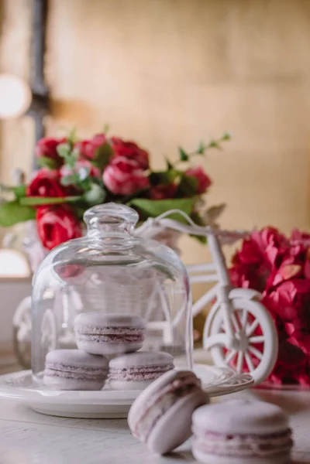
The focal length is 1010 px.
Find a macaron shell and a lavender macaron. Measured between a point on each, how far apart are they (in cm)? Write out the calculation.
Macaron shell: at (239, 418), depth ≈ 47.3 cm
Lavender macaron: at (167, 411), depth ≈ 49.4 cm
Difference in the image plane ≈ 3.4 cm
Depth difference = 49.4 − 47.3 = 2.1 cm
Straight-line distance = √(difference in the image plane² + depth difference²) = √(3.4² + 2.1²) = 4.0 cm
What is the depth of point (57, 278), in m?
0.672
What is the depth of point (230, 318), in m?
0.693
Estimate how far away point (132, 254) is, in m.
0.656
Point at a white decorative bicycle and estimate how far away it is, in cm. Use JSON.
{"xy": [225, 319], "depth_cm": 69.1}
